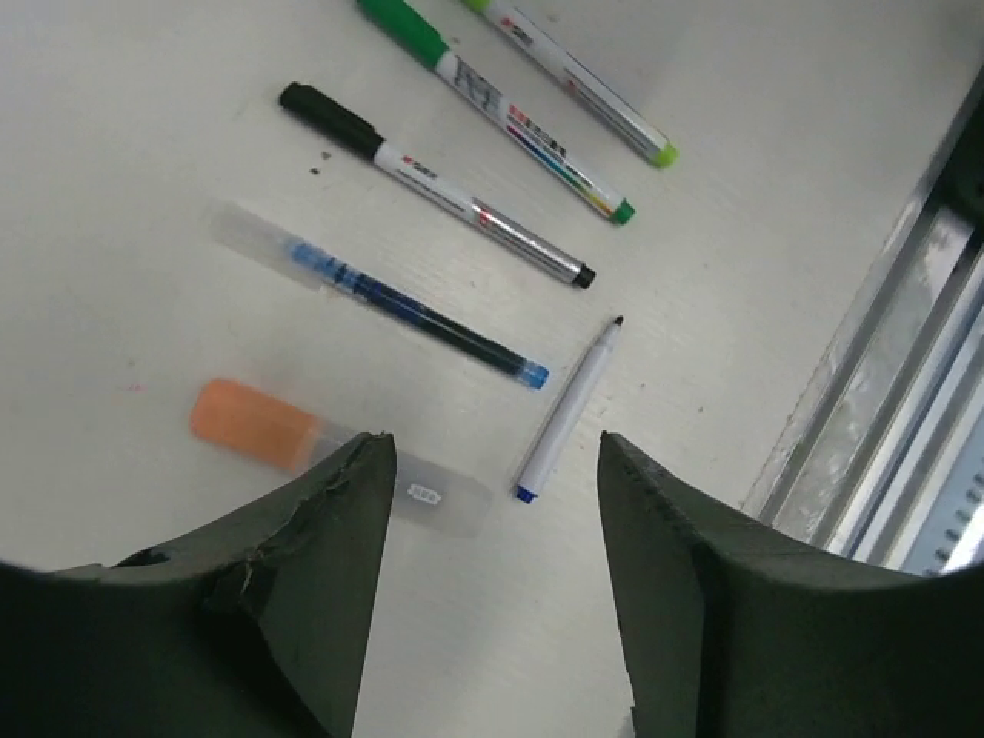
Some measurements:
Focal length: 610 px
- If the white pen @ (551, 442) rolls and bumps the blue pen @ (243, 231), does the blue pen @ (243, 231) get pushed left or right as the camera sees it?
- Left
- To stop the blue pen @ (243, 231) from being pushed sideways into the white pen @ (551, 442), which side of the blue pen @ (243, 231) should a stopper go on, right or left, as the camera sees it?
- Right
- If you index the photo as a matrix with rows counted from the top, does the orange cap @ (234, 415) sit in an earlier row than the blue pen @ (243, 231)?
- No
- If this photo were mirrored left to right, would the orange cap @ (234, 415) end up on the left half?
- No
